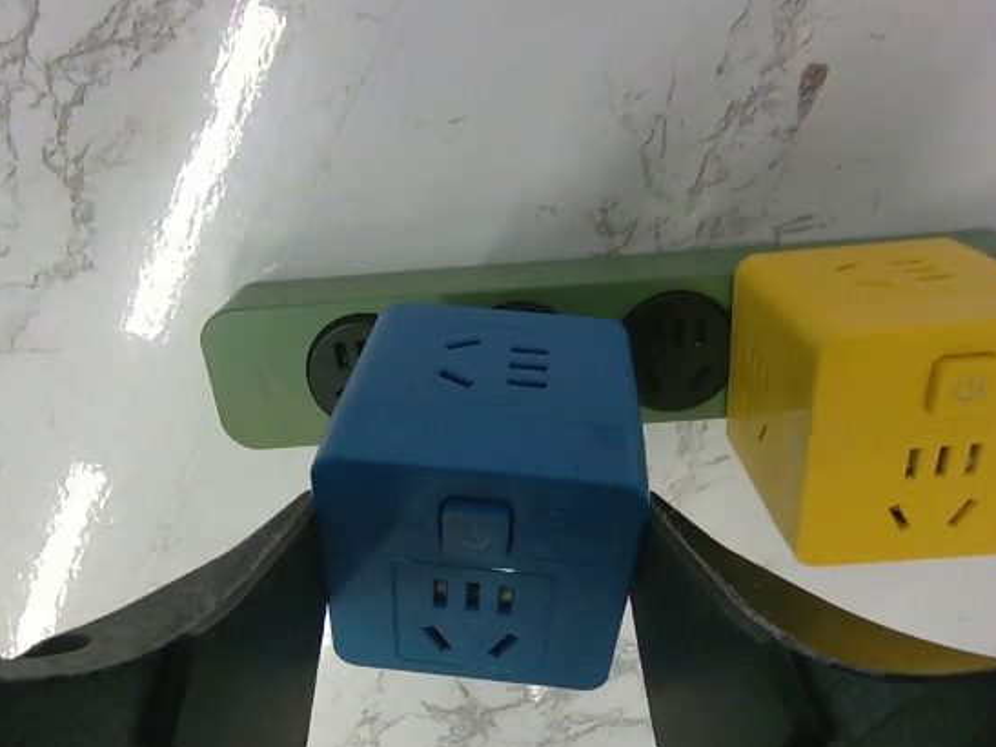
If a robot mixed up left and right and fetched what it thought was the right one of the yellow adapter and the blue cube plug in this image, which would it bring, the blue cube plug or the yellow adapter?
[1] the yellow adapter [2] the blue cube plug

[2]

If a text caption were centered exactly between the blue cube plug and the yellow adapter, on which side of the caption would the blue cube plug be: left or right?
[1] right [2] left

[2]

